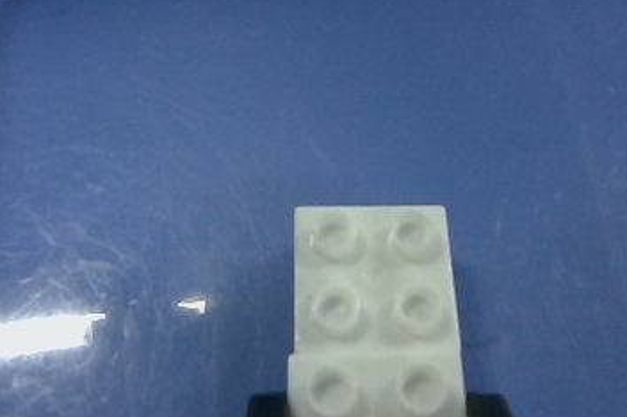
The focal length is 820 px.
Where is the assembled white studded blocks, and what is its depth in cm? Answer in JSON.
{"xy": [371, 291], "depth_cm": 16.5}
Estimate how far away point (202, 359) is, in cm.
17.5
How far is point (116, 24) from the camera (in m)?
0.225
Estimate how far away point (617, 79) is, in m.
0.219
